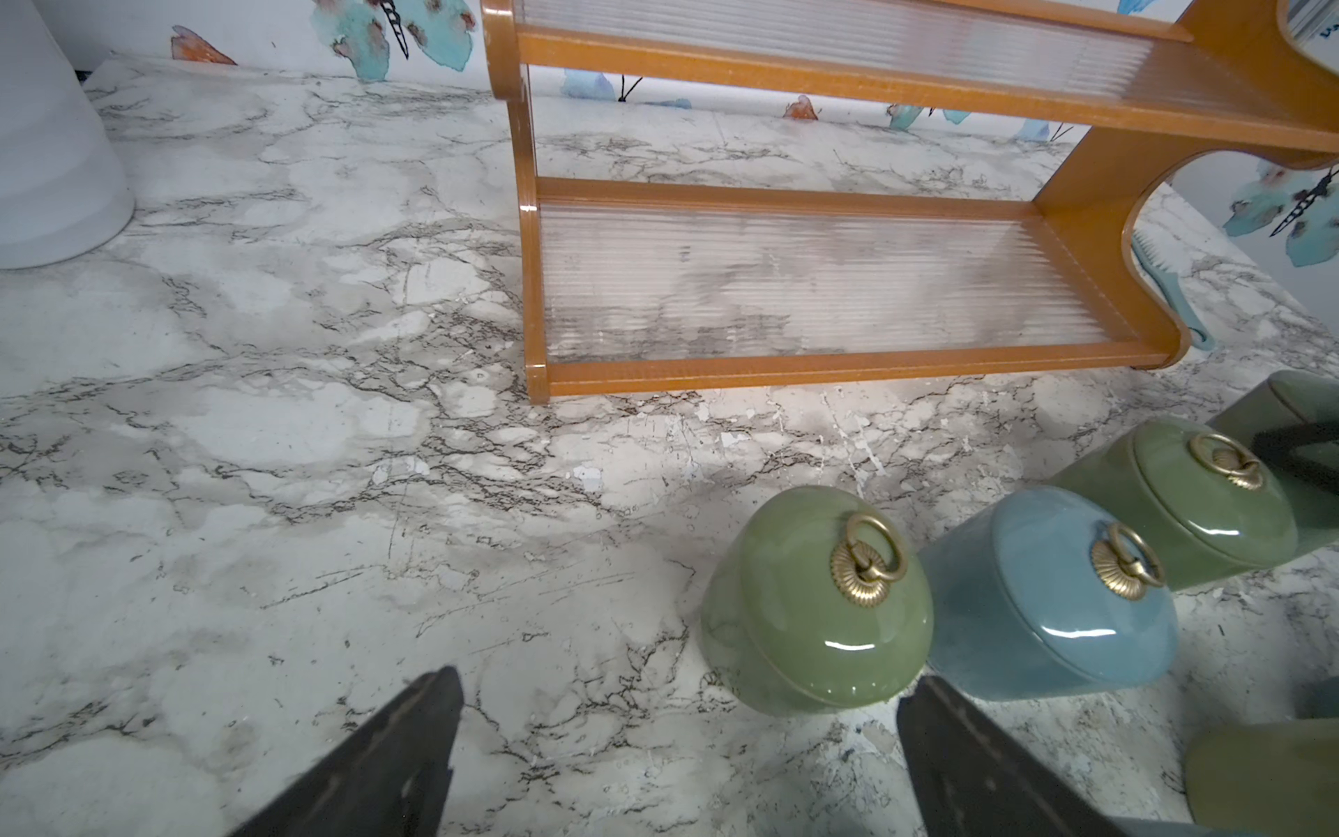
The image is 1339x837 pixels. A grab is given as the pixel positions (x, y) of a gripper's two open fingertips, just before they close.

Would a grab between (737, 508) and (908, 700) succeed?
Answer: Yes

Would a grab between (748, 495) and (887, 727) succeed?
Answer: Yes

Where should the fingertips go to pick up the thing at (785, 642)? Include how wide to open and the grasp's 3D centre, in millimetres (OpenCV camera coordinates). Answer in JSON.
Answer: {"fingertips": [[750, 494], [891, 723]], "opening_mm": 90, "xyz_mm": [54, 62, 182]}

